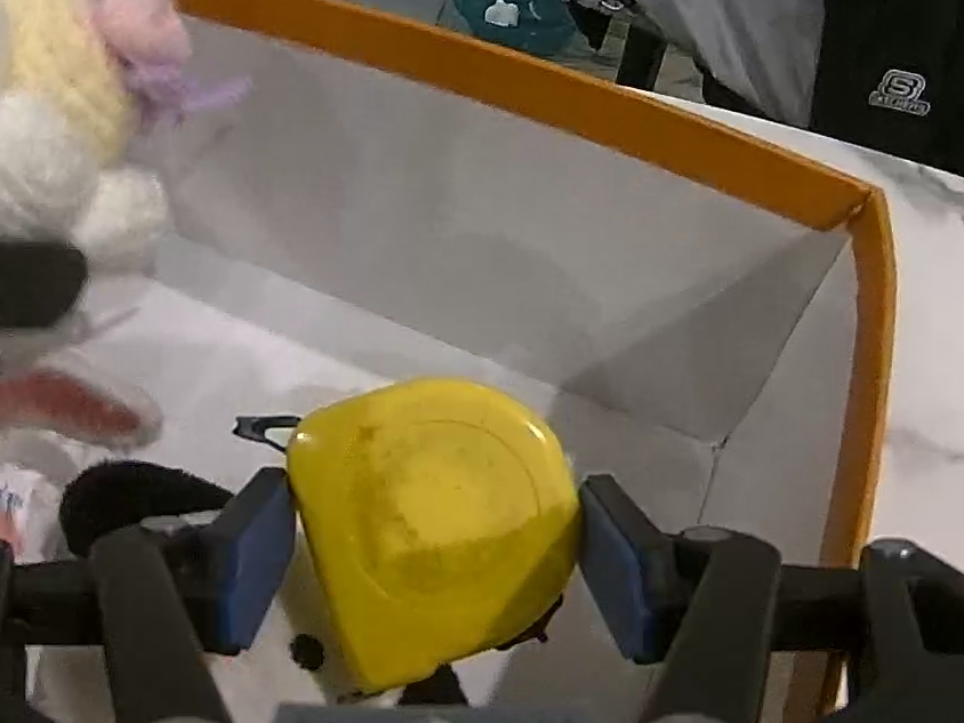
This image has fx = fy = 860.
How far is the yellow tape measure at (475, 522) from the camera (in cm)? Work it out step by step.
Actual size ≈ 4.1 cm
Opposite edges: (307, 550), (578, 506)
Size in pixels = sqrt((578 - 307)^2 + (550 - 506)^2) = 275 px
Depth = focal length * actual size / size in pixels = 860 * 4.1 / 275 = 12.8 cm
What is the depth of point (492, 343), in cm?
26.0
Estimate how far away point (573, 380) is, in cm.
25.8
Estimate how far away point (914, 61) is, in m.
0.538
